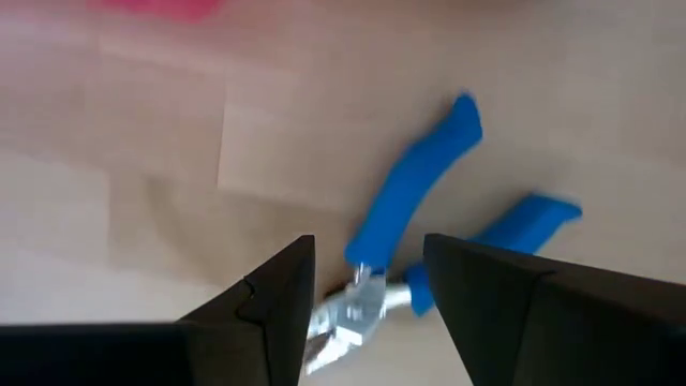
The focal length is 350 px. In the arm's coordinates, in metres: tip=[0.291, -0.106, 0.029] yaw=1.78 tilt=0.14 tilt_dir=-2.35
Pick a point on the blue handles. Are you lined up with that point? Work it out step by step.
Blue handles: at (420, 188)
Going straight down, the gripper lands at: (373, 216)
Gap right in the picture ≈ 0.019 m
Gap up in the picture ≈ 0.012 m
Picture right, in the arm's axes = (cos(yaw), sin(yaw)) = (cos(1.78), sin(1.78)) = (-0.208, 0.978)
Picture up, in the arm's axes = (-sin(yaw), cos(yaw)) = (-0.978, -0.208)
Move = gap right × picture right + gap up × picture up = 0.019 × (-0.208, 0.978) + 0.012 × (-0.978, -0.208) = (-0.016, 0.016) m
New position = tip + move = (0.291, -0.106) + (-0.016, 0.016) = (0.275, -0.090) m
Length of the move = √((-0.016)² + 0.016²) = 0.023 m
Lined up (within 0.02 m)? 0.023 ≥ 0.02, so no
